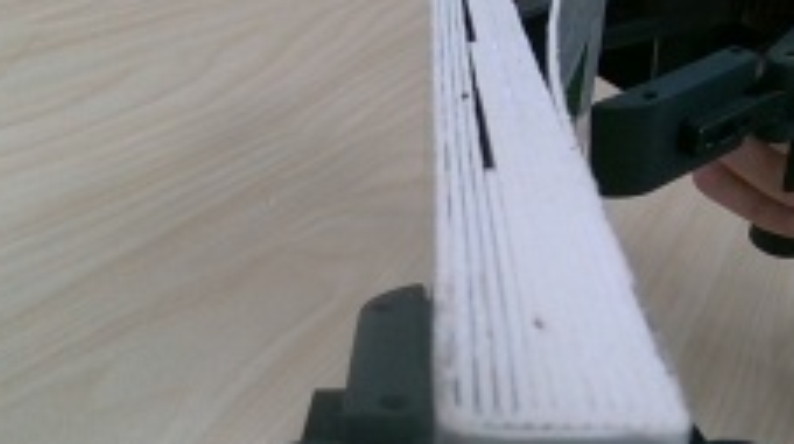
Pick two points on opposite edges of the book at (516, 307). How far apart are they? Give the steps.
Physical size ≈ 1.8 cm
Edge pixels: (435, 307), (641, 307)
Apparent size = 641 - 435 = 206 px
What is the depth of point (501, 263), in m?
0.07
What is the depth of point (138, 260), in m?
0.26
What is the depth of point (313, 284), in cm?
27.9
